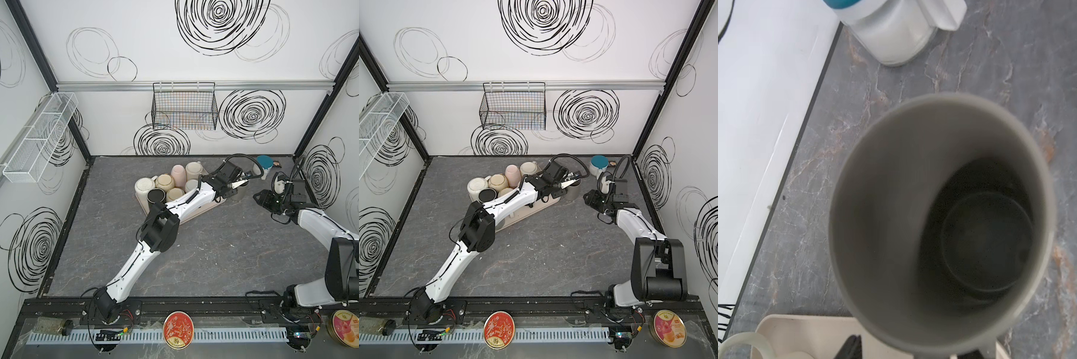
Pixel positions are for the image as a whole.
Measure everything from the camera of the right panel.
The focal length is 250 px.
Sideways and up-down adjustment to point the claw at the teal-lidded white jar at 884,21?
left by 0.018 m / up by 0.124 m

how much further does the gripper need to advance to be level with the teal-lidded white jar at 884,21
0.180 m

